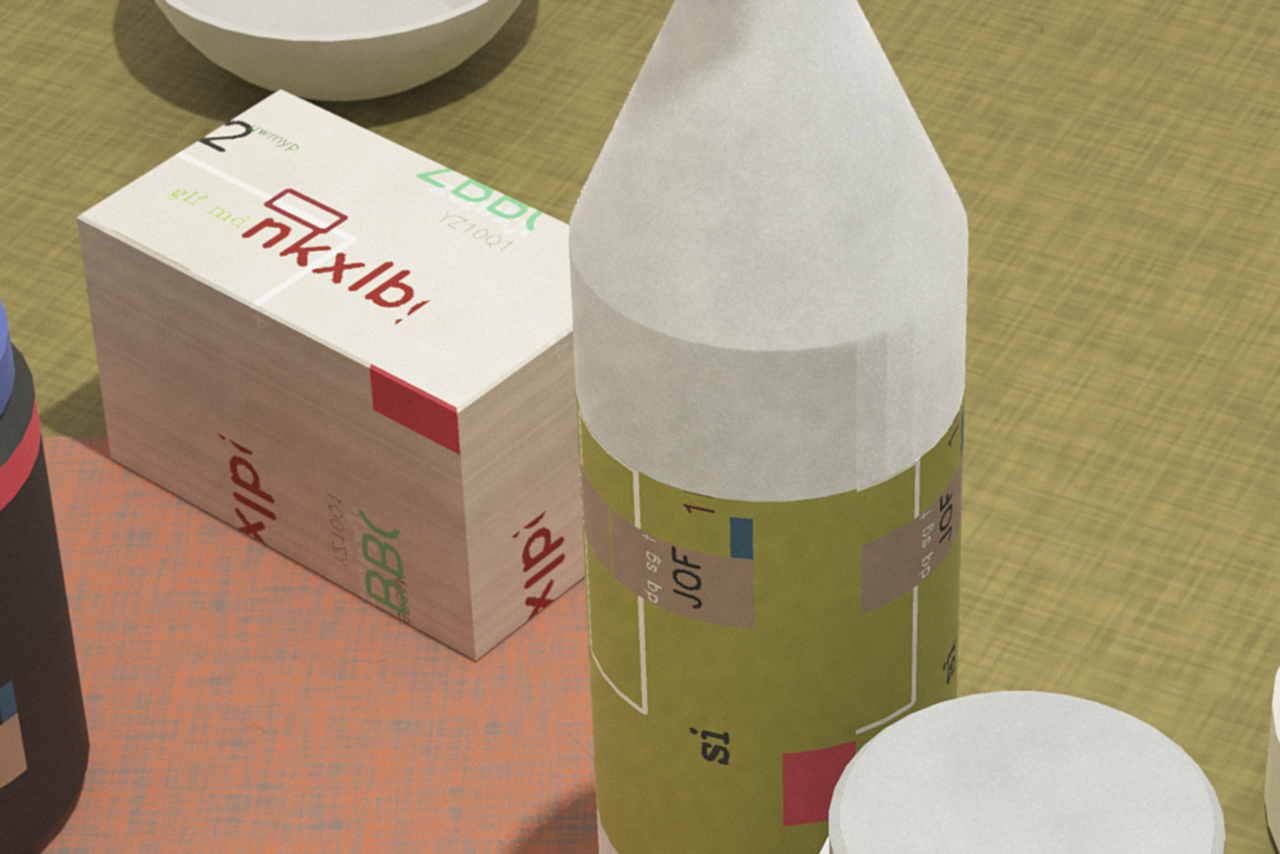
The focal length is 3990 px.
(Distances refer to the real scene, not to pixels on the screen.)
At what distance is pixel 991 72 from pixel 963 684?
10.30 inches

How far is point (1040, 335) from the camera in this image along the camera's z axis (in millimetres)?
1039

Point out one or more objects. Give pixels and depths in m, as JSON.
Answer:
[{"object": "box", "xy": [348, 364], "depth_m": 0.916}]

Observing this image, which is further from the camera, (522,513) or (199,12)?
(199,12)

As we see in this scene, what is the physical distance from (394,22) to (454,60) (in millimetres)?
51

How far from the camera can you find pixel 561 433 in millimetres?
934

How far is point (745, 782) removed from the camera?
2.611 ft

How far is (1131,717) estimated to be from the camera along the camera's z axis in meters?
0.74

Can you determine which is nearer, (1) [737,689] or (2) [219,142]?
(1) [737,689]

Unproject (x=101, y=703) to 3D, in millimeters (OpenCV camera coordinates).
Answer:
(-126, 65, 936)

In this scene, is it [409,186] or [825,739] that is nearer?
[825,739]

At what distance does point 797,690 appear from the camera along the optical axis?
780mm

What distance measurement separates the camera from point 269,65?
1.10 metres

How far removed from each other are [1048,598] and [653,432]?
232 mm

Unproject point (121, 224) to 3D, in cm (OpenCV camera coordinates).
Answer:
(-12.5, -4.9, 95.8)

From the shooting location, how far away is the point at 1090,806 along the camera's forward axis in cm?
72.3

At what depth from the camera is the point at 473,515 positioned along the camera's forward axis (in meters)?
0.92

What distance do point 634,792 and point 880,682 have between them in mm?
62
